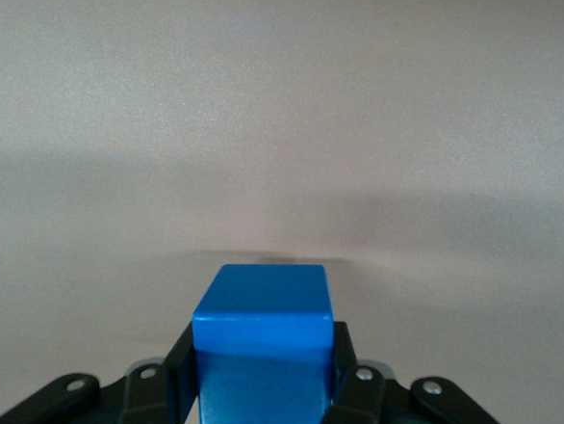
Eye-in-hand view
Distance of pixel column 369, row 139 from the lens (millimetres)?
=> Pixel column 369, row 139 sits about 196 millimetres away.
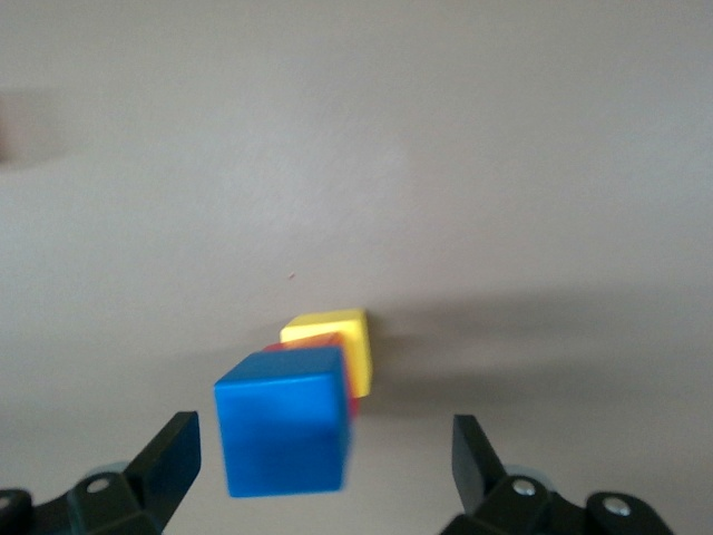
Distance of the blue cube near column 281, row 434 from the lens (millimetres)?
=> The blue cube near column 281, row 434 sits about 159 millimetres away.
